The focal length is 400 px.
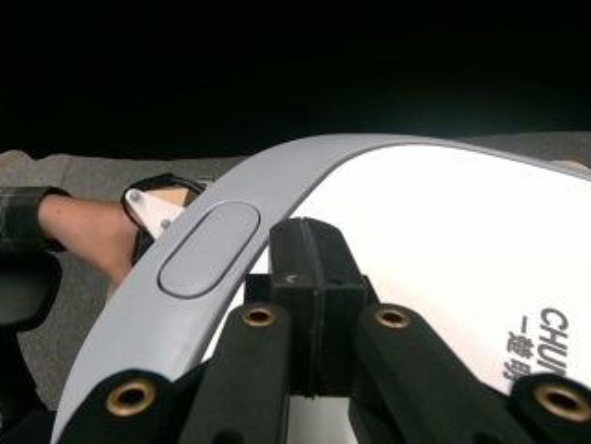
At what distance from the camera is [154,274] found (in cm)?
12.4

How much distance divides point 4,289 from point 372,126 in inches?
46.41

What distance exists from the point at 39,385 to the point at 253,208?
1116mm

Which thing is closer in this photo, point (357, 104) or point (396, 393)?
point (396, 393)

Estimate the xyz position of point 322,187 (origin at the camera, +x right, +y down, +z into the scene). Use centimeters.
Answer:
(1.0, -1.3, 15.5)

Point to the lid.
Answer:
(464, 230)

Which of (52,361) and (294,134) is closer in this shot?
(52,361)

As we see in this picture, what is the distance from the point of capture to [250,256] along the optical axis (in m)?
0.127

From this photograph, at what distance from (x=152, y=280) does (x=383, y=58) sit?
1.184 metres

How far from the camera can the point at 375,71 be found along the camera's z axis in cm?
118.9

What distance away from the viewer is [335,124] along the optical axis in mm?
1312

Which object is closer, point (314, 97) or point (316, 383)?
point (316, 383)

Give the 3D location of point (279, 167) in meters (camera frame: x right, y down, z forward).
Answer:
(-0.006, -0.022, 0.159)

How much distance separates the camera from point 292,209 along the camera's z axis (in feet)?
0.474

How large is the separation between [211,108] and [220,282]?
45.83 inches

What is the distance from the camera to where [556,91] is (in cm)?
134.6

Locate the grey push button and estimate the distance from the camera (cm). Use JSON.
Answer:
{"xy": [207, 250], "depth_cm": 12.9}

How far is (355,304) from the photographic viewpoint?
80 millimetres

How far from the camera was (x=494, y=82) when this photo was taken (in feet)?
4.225
